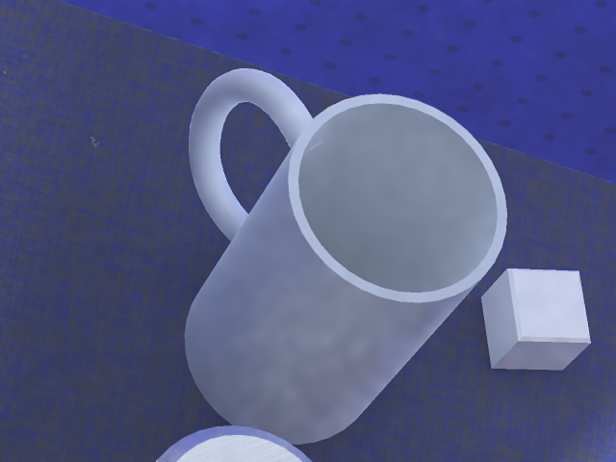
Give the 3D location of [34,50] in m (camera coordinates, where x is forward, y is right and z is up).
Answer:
(0.771, -0.090, 0.060)

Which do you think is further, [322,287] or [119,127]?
[119,127]

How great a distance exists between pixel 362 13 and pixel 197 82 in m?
0.577

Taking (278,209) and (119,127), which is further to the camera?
(119,127)

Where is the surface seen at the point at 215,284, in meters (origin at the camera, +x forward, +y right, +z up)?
(0.713, -0.028, -0.016)

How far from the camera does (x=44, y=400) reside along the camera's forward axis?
2.357 ft

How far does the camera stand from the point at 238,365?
0.707 meters

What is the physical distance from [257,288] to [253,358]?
0.030 meters

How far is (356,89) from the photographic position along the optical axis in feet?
4.667

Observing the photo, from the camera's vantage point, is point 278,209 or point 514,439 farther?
point 514,439

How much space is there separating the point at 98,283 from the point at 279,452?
171 millimetres

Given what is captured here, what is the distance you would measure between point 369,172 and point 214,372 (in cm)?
7.9

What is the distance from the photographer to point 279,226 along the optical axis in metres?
0.654

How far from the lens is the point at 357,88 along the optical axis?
1421 millimetres

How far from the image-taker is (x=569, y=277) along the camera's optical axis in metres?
0.766

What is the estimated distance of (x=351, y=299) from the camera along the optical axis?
64.6 centimetres

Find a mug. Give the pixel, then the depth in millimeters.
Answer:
[374, 217], 725 millimeters

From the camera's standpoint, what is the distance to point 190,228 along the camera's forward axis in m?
0.760
